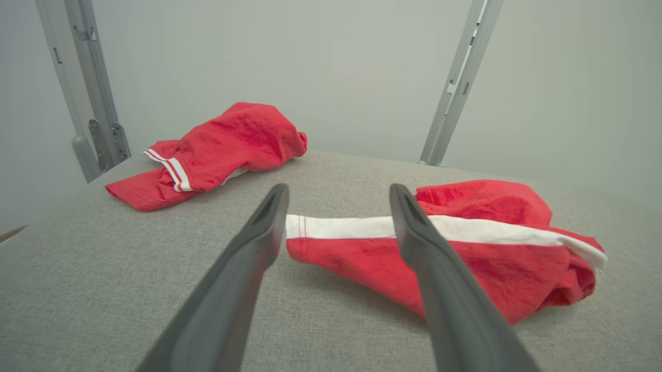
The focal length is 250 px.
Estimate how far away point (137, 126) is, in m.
0.758
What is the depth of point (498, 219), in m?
0.245
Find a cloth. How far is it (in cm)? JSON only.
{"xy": [249, 140], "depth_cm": 36.0}
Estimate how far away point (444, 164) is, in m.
0.829
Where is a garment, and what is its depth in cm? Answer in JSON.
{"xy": [536, 264], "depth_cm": 18.4}
